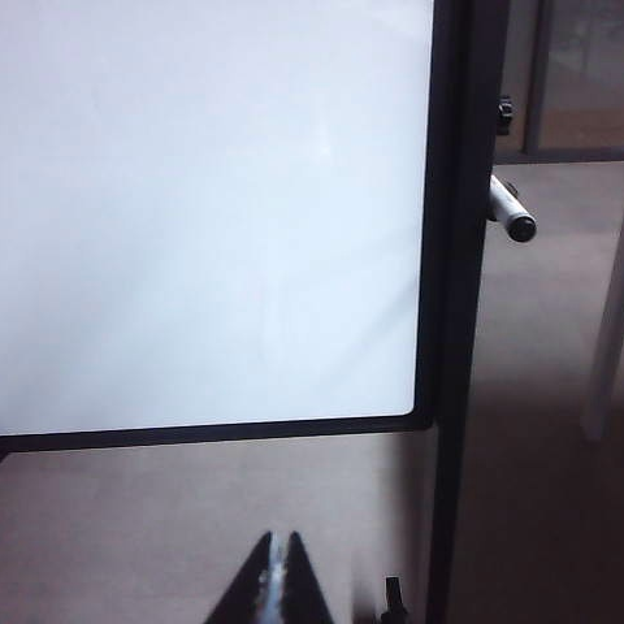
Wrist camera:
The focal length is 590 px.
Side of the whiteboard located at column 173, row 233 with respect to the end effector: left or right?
left

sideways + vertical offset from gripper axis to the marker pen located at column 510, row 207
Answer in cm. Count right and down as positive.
+10.8, +5.3

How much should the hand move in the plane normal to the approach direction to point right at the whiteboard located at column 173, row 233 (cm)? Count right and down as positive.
-9.9, +7.0

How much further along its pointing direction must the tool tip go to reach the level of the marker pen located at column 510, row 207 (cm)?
28.0

